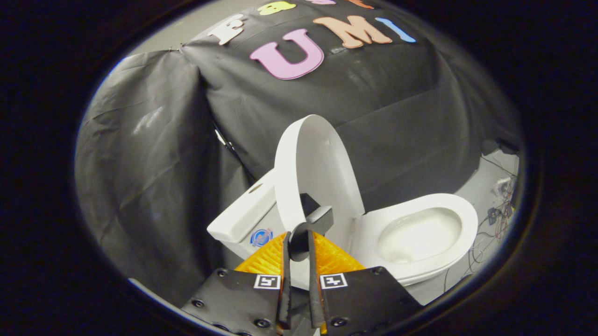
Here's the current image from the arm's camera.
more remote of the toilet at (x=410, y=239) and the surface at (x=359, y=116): surface at (x=359, y=116)
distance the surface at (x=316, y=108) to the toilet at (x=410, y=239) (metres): 0.608
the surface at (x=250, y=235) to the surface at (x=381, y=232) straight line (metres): 0.323
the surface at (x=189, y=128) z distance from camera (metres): 0.431
